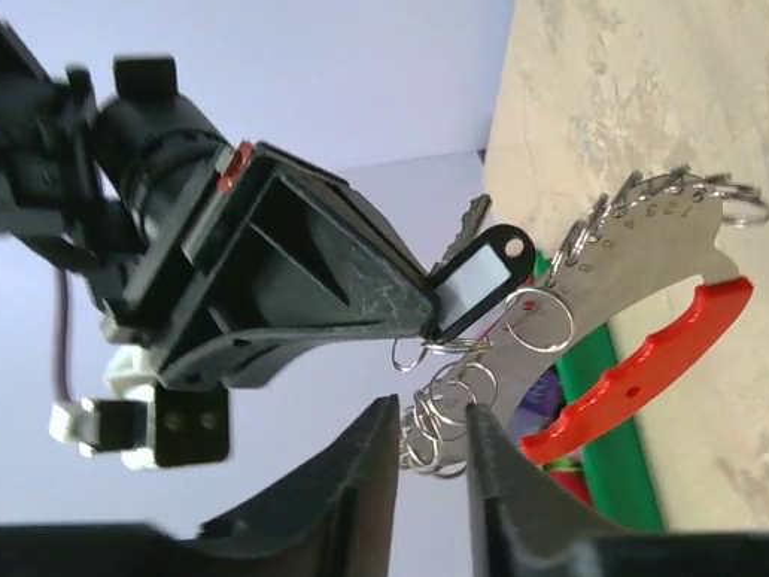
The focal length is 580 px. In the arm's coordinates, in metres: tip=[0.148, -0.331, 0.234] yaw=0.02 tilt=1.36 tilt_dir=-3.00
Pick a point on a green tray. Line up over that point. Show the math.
Green tray: pixel (614, 462)
Going straight down, the gripper lands: right of the picture
Error right in the picture ~ -0.093 m
Error up in the picture ~ -0.379 m
Picture right, in the arm's axes = (cos(yaw), sin(yaw)) = (cos(0.02), sin(0.02)) = (1.000, 0.020)
Picture up, in the arm's axes = (-sin(yaw), cos(yaw)) = (-0.020, 1.000)
Move = error right * picture right + error up * picture up = -0.093 * (1.000, 0.020) + (-0.379) * (-0.020, 1.000) = (-0.085, -0.381) m
Target = tip + move = (0.148, -0.331) + (-0.085, -0.381) = (0.063, -0.712) m
Length of the move = sqrt((-0.085)**2 + (-0.381)**2) = 0.390 m
Already lined up (within 0.02 m)? 0.390 >= 0.02, so no
